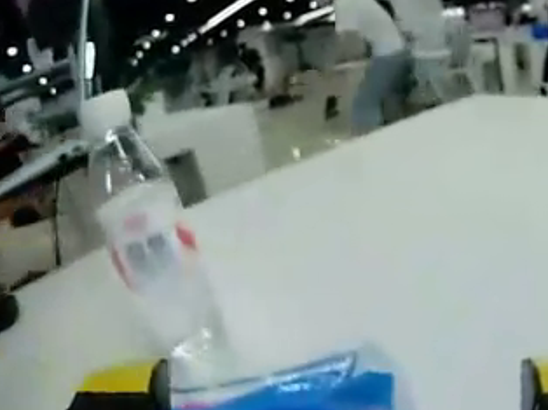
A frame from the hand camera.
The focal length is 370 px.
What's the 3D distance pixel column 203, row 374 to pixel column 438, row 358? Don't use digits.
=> fourteen centimetres
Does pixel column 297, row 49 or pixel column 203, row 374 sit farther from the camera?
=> pixel column 297, row 49
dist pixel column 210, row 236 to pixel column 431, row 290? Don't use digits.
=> twenty-six centimetres
